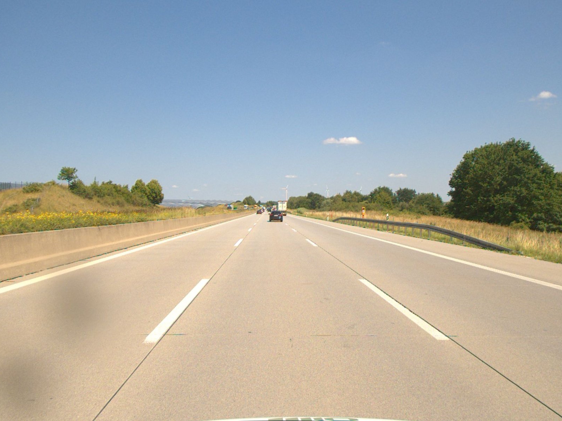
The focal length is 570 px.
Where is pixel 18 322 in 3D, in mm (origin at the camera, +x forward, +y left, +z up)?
(7612, 3514, -1431)

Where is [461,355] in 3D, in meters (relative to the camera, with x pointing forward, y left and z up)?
(6.04, -1.92, -1.47)

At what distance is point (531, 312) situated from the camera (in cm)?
855

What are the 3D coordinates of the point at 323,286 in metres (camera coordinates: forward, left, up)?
(11.42, -0.85, -1.45)

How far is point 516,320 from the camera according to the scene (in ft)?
26.3

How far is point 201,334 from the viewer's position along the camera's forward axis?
6936 mm

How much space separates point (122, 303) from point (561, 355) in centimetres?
633

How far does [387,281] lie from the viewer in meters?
12.1

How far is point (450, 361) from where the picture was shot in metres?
5.76

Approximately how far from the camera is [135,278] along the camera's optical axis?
41.1 ft

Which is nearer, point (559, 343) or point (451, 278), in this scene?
point (559, 343)

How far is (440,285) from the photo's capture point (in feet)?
38.0

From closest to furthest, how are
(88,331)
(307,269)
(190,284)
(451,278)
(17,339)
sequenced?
(17,339) → (88,331) → (190,284) → (451,278) → (307,269)

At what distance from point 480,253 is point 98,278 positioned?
46.1ft

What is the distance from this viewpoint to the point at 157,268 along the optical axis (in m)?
14.6

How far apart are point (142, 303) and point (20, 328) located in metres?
2.29

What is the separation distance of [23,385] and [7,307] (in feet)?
14.3

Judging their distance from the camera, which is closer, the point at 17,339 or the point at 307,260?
the point at 17,339

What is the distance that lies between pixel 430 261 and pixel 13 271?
11306 mm

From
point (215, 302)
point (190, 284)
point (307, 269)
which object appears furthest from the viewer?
point (307, 269)

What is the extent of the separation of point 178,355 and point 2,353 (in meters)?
1.86

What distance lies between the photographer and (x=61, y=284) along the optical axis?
1133 centimetres

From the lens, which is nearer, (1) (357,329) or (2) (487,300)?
(1) (357,329)
